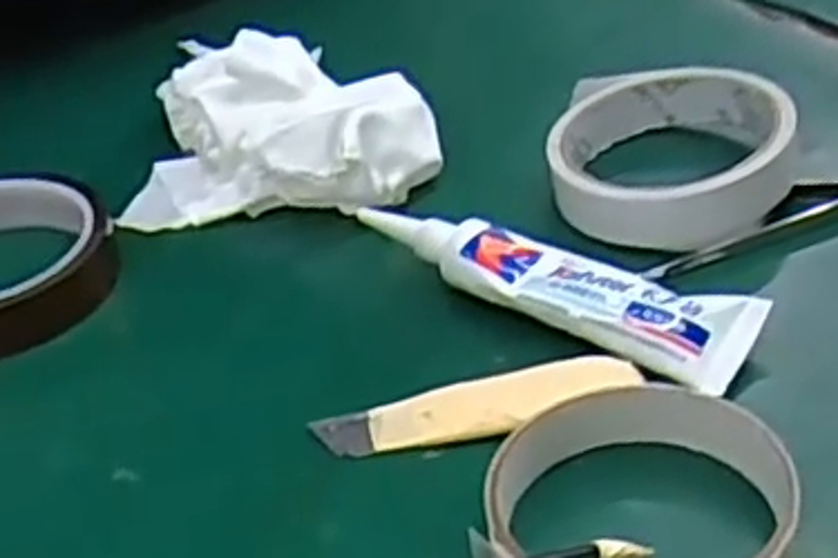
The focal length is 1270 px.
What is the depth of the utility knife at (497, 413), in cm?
38.7
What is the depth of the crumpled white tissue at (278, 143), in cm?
48.8
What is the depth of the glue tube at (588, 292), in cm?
42.0
